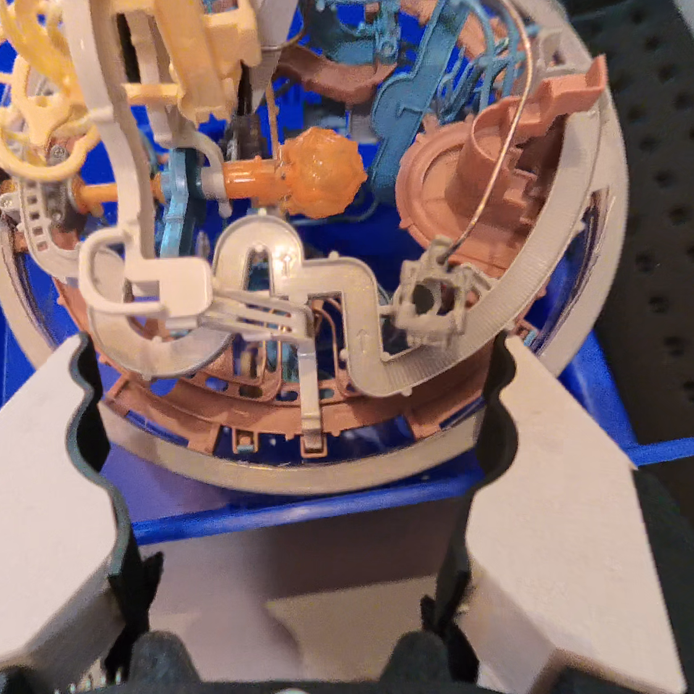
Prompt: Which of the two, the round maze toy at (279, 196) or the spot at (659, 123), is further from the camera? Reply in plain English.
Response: The spot at (659, 123) lies farther out.

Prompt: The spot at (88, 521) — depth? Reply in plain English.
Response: Somewhere near 69 mm.

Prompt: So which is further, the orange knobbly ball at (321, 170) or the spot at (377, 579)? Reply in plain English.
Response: The spot at (377, 579) is further.

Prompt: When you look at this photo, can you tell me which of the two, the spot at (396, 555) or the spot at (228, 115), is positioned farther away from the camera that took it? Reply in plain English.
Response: The spot at (396, 555) lies farther out.

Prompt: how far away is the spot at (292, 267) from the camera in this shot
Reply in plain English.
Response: Looks like 133 mm.

